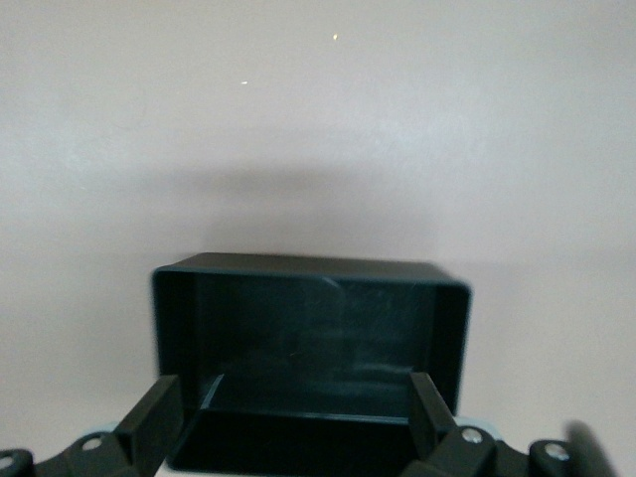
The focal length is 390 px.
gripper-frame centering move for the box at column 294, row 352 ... left by 1.9 cm, down by 11.9 cm
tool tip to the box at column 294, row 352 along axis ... 31.1 cm
